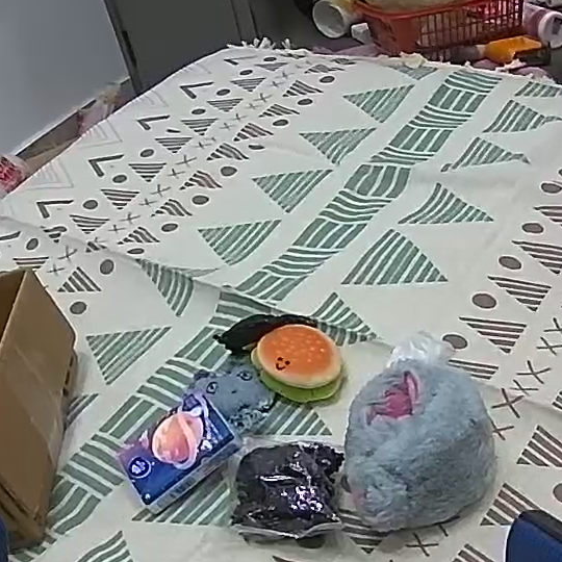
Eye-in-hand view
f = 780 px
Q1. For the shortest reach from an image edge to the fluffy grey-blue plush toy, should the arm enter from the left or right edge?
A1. right

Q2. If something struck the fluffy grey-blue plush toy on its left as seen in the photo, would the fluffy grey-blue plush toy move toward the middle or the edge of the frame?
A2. the edge

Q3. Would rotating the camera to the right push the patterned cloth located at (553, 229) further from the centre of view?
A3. no

